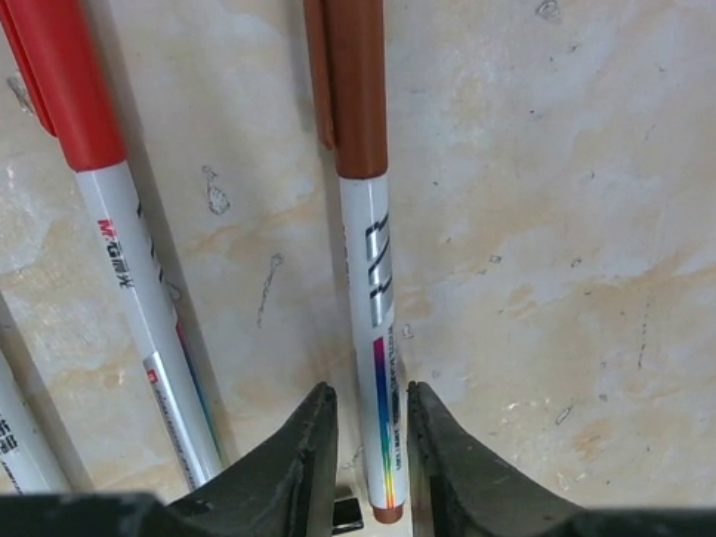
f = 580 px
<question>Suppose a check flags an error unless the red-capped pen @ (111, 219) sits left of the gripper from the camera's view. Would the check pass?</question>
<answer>yes</answer>
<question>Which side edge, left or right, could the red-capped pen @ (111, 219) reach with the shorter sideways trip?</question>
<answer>left</answer>
